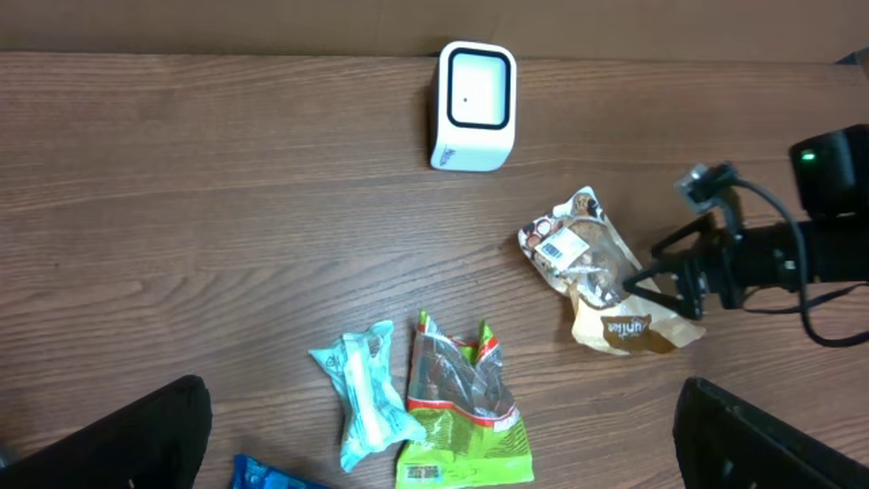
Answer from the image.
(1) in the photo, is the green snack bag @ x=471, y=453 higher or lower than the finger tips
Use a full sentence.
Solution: In the photo, the green snack bag @ x=471, y=453 appears lower than the finger tips.
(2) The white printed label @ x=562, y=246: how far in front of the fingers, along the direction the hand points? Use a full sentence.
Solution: Only counting the approach direction, the white printed label @ x=562, y=246 is forward of the fingertip plane by 378 millimetres.
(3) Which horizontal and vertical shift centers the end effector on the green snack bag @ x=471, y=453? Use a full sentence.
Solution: The gripper is lined up with the green snack bag @ x=471, y=453 once it moves 34 millimetres to the right and 298 millimetres down.
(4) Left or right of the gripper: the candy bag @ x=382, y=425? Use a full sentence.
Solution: The lateral correction needed for the candy bag @ x=382, y=425 is to the left.
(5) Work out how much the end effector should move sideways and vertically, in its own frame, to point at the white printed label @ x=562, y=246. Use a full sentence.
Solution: In the gripper's frame, pointing the fingers straight at the white printed label @ x=562, y=246 calls for a shift of 142 millimetres to the right and 149 millimetres down.
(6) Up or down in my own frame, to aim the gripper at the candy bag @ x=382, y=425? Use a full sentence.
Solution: For pointing at the candy bag @ x=382, y=425, the required vertical shift in gripper coordinates is down.
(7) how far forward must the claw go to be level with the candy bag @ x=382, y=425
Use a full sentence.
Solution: Projected onto the approach axis, the distance from the fingertips to the candy bag @ x=382, y=425 comes to 218 millimetres.
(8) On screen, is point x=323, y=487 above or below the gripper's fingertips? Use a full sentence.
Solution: Point x=323, y=487 appears below the gripper's fingertips in the 2D image.
